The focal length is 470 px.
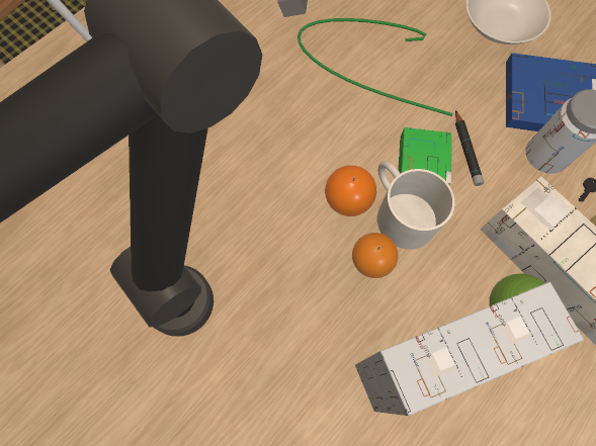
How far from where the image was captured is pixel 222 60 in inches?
9.56

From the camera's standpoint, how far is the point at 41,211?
26.08 inches

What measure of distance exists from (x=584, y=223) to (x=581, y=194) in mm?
118

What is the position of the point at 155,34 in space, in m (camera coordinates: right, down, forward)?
(-0.069, -0.091, 0.229)

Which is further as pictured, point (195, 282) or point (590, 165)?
point (590, 165)

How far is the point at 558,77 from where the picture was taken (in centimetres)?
73.1

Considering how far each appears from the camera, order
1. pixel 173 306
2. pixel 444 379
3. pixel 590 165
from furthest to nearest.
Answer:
pixel 590 165 > pixel 173 306 > pixel 444 379

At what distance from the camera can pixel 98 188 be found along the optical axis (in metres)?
0.677

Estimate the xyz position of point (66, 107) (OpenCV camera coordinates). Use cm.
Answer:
(-11.9, -5.9, 24.1)

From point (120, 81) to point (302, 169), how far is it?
46.2 centimetres

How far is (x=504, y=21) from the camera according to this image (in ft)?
2.600

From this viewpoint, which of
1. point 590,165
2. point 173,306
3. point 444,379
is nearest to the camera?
point 444,379

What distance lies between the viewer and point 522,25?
79.0 centimetres

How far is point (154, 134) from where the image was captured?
288mm

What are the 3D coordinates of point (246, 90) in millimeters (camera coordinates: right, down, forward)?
(-31, -78, 279)

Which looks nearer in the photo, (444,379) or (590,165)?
(444,379)

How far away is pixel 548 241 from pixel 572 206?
0.060 meters

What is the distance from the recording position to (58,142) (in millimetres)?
247

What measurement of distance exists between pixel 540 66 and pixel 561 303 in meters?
0.453

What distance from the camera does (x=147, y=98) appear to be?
24.7 centimetres

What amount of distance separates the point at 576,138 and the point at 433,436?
0.416 m

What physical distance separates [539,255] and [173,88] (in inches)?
20.46
